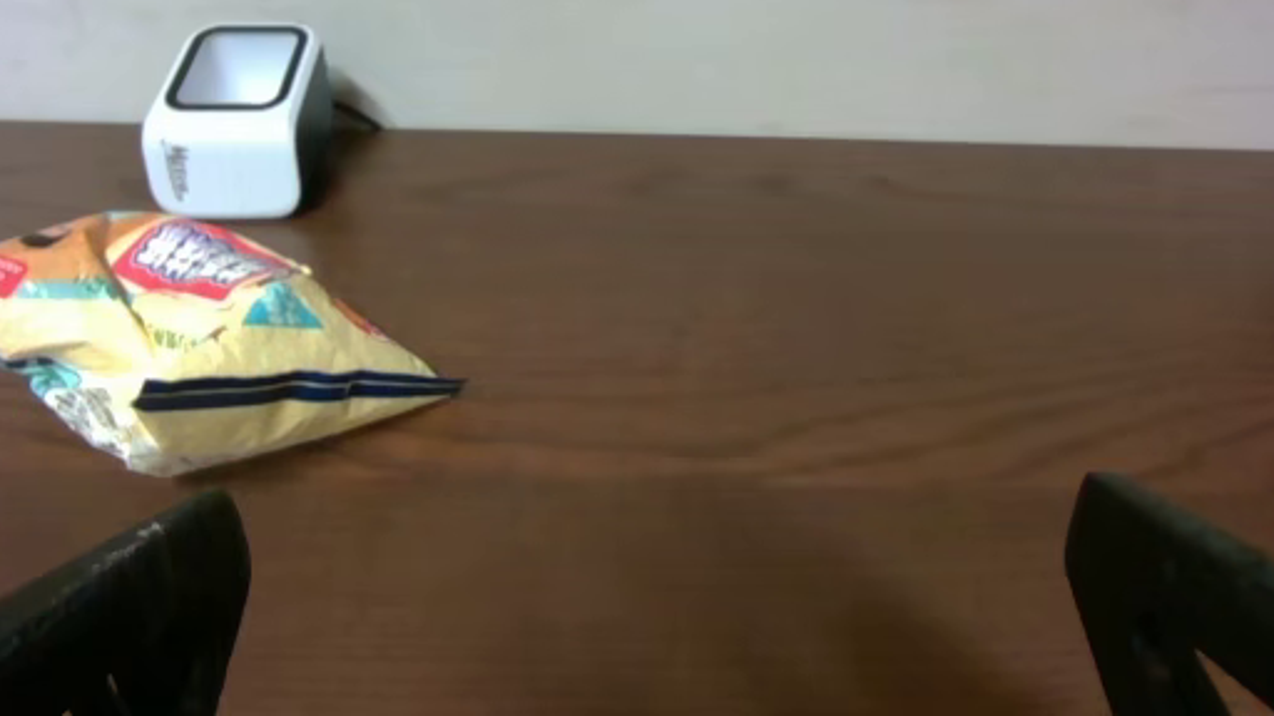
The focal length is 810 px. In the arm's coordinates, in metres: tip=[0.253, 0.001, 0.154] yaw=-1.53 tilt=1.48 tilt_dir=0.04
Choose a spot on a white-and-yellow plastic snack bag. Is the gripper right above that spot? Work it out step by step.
White-and-yellow plastic snack bag: pixel (182, 341)
Where the gripper would land: below the image
Offset right in the image ≈ -0.175 m
Offset up in the image ≈ 0.182 m
Image right, in the arm's axes = (cos(yaw), sin(yaw)) = (cos(-1.53), sin(-1.53)) = (0.041, -0.999)
Image up, in the arm's axes = (-sin(yaw), cos(yaw)) = (0.999, 0.041)
Move = offset right × image right + offset up × image up = -0.175 × (0.041, -0.999) + 0.182 × (0.999, 0.041) = (0.175, 0.182) m
New position = tip + move = (0.253, 0.001) + (0.175, 0.182) = (0.428, 0.183) m
Distance to move = √(0.175² + 0.182²) = 0.252 m
Lined up (within 0.02 m)? 0.252 ≥ 0.02, so no
